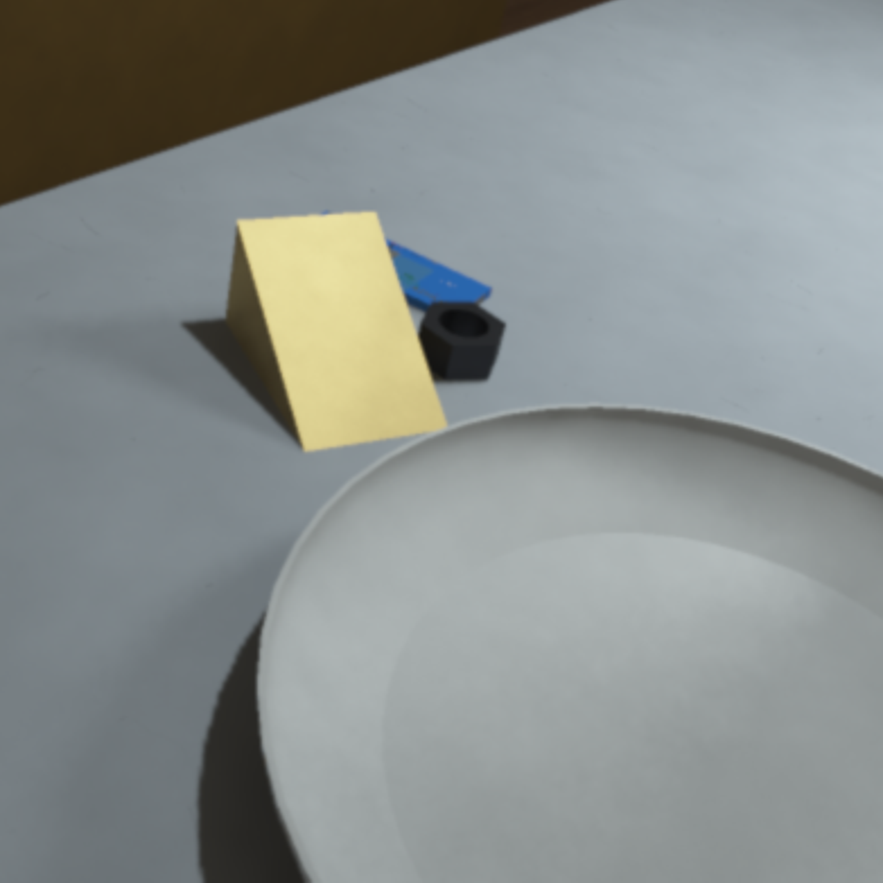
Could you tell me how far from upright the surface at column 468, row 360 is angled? about 0 deg
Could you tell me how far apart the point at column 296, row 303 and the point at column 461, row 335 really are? about 80 mm
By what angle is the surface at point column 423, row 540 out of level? about 27 deg
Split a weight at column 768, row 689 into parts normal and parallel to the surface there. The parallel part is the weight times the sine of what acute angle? about 0 deg
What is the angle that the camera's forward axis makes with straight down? about 54 deg
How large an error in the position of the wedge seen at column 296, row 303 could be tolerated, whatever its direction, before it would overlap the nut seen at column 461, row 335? about 7 mm
